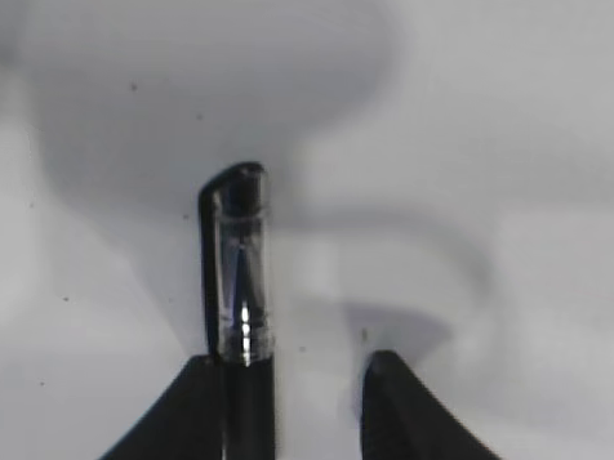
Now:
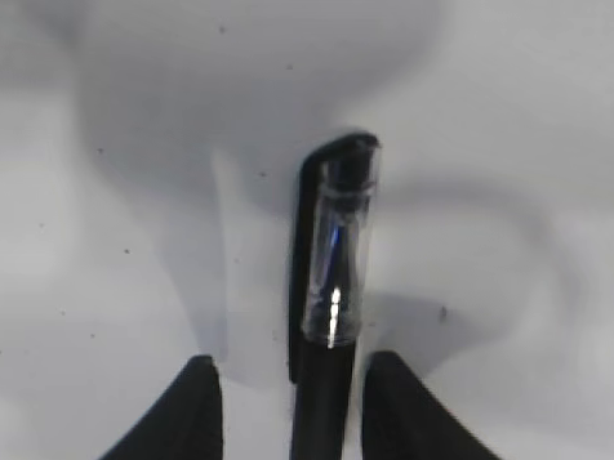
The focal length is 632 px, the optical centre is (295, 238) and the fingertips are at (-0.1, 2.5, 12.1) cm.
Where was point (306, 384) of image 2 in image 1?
[229, 403]
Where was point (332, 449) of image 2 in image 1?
out of view
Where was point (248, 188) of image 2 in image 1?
[168, 218]
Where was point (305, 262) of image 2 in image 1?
[212, 286]
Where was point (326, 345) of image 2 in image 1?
[244, 364]
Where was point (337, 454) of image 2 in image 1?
out of view
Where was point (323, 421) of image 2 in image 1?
[251, 437]
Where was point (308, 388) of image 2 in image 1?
[232, 407]
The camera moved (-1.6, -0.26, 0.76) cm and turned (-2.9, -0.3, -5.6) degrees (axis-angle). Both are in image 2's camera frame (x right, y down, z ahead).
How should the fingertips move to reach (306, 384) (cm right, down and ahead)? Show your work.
Same point in image 1: (229, 403)
Lens distortion: small
Corrected for the turn = (229, 403) rotated by (2.9, 0.3, 5.6) degrees = (219, 362)
Shift in x = 219 - 306 = -87 px
Pixels from centre = 219 - 295 = -76 px
Depth = (focal length × move right - pixels from centre × move ahead) / shift = (632 × (-1.6) - (-76) × 0.76) / (-87) = (-1011.2 - (-57.76)) / (-87) = -953.44 / (-87) = 11.0 cm
Right of the camera = (x - centre x) × depth / focal length = (306 - 295) × 11.0 / 632 = 0.2 cm
Down from the camera = (y - centre y) × depth / focal length = (384 - 238) × 11.0 / 632 = 2.5 cm
Offset = (right, down, depth) - fingertips = (0.2, 2.5, 11.0) - (-0.1, 2.5, 12.1) = (0.3, 0.0, -1.1) cm
Between the fingers? yes
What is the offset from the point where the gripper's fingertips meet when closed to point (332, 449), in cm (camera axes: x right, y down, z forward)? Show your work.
Same point in image 1: out of view, so can't triangulate
Depth ≈ 11.8 cm
Right of the camera = (x - centre x) × depth / focal length = (332 - 295) × 11.8 / 632 = 0.7 cm
Down from the camera = (y - centre y) × depth / focal length = (449 - 238) × 11.8 / 632 = 3.9 cm
Offset = (right, down, depth) - fingertips = (0.7, 3.9, 11.8) - (-0.1, 2.5, 12.1) = (0.8, 1.4, -0.3) cm
Between the fingers? maybe
